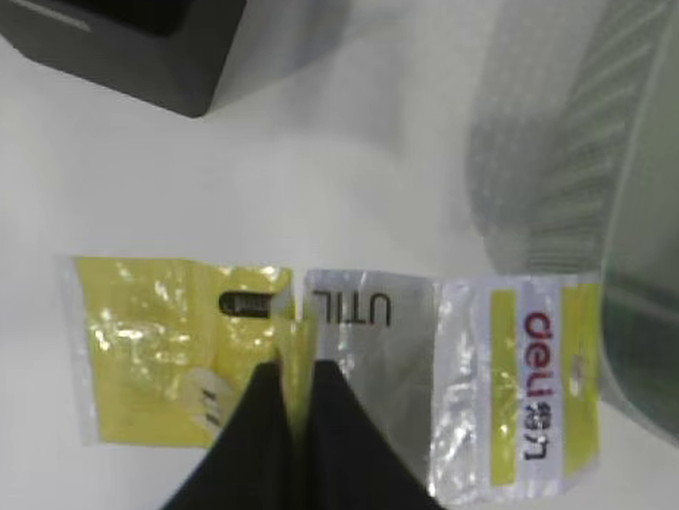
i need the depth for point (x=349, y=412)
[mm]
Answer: 99 millimeters
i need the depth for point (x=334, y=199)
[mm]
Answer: 276 millimeters
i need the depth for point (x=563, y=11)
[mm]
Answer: 283 millimeters
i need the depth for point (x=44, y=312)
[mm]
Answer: 265 millimeters
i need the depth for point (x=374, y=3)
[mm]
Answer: 277 millimeters
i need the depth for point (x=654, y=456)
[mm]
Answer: 287 millimeters
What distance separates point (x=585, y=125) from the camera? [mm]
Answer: 241 millimeters
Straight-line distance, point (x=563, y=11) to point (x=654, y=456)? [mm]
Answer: 174 millimeters
